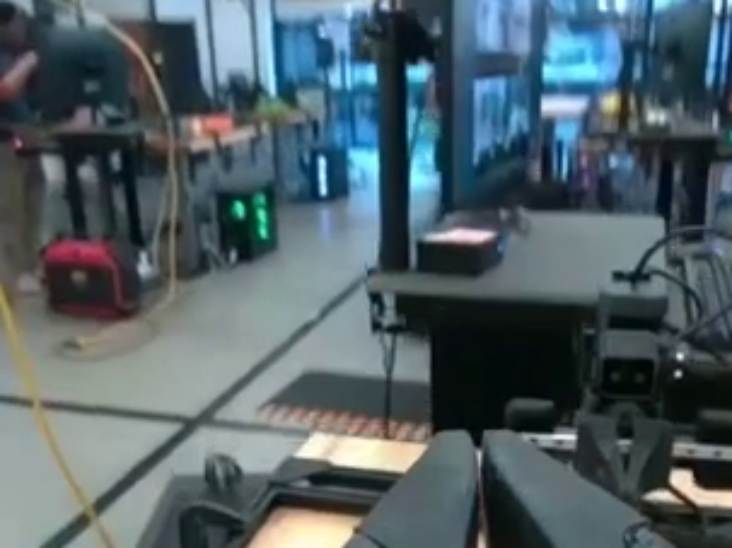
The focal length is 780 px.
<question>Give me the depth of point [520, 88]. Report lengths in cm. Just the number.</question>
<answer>152.0</answer>
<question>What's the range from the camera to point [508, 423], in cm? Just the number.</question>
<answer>62.5</answer>
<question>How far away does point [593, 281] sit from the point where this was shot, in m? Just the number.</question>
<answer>1.222</answer>
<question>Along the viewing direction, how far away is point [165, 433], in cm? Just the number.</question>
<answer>301.4</answer>
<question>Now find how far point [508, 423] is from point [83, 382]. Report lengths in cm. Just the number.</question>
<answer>324.7</answer>
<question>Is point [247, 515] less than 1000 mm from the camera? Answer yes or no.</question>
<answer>yes</answer>
